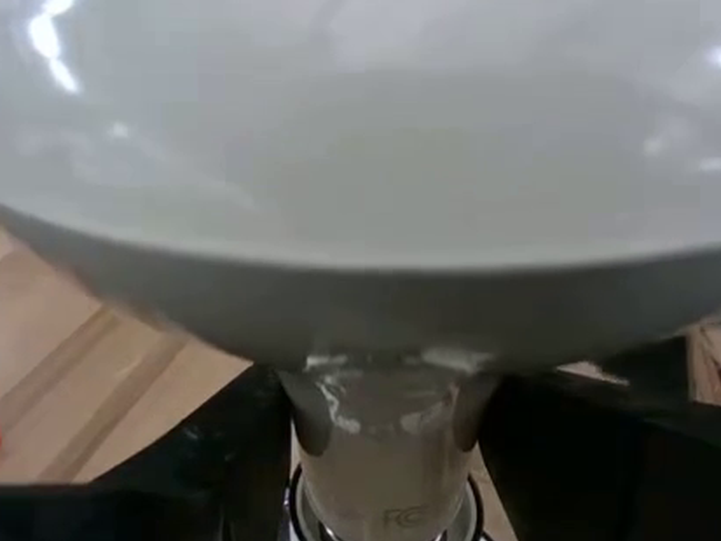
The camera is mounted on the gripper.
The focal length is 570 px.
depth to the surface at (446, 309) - 1.9 inches
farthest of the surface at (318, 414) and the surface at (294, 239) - the surface at (318, 414)
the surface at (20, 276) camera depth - 11.9 inches
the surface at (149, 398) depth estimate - 9.3 inches
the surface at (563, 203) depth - 1.8 inches
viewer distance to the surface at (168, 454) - 2.5 inches
